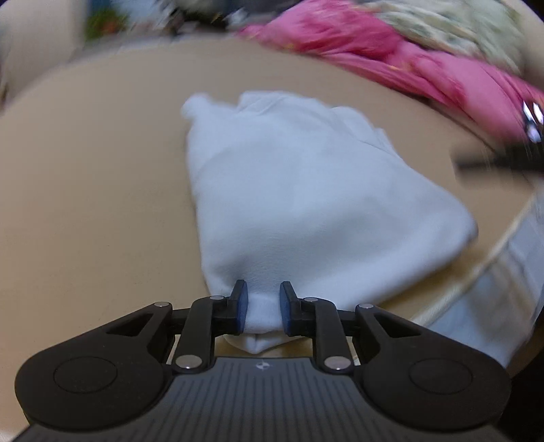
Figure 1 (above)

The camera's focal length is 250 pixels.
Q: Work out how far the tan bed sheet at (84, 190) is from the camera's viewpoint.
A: 21.6 centimeters
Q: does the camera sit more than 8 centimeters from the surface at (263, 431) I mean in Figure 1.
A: no
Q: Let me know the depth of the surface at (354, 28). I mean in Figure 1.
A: 72.5 centimeters
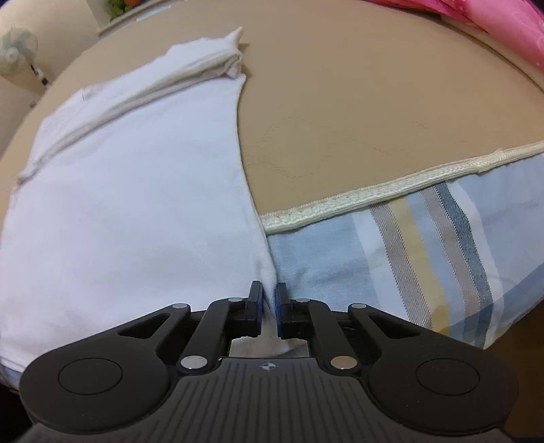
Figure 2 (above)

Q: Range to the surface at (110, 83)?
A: 35.8 centimeters
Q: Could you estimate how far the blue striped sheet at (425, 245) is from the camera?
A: 16.6 centimeters
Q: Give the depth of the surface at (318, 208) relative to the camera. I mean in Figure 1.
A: 15.7 centimeters
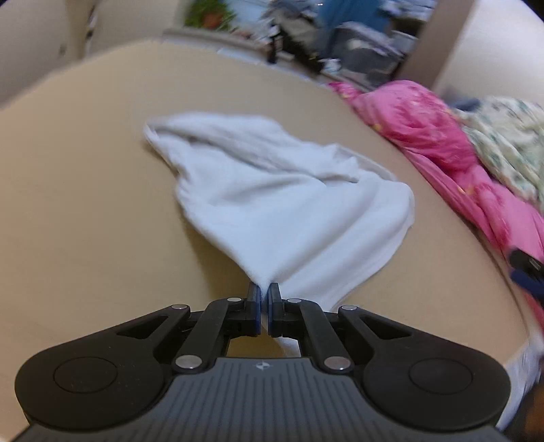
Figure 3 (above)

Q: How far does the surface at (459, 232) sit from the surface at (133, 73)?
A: 112.1 centimeters
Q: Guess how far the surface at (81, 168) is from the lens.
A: 28.3 centimeters
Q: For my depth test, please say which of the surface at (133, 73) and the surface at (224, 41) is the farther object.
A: the surface at (224, 41)
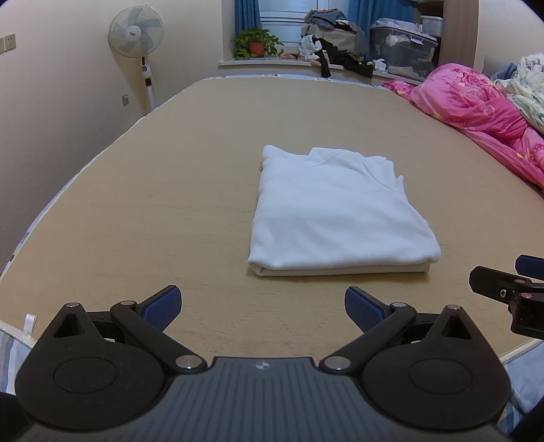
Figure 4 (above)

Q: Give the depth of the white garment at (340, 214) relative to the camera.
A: 31.7 centimeters
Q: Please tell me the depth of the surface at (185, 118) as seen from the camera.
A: 75.0 centimeters
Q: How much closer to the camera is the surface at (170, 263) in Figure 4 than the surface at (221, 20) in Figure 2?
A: 18.8 centimeters
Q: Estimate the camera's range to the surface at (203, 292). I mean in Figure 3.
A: 23.8 centimeters
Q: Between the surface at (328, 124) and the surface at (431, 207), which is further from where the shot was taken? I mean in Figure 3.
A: the surface at (328, 124)
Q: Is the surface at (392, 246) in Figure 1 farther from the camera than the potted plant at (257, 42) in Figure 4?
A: no
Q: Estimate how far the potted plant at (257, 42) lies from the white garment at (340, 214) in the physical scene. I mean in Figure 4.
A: 226.3 centimeters
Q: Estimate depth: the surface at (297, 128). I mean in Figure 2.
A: 23.7 centimeters
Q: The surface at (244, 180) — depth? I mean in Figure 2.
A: 21.3 centimeters
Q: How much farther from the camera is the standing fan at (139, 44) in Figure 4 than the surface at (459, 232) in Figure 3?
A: 69.0 centimeters
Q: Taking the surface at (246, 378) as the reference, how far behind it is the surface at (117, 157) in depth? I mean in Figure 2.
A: 21.5 centimeters
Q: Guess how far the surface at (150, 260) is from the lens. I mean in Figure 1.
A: 17.0 centimeters
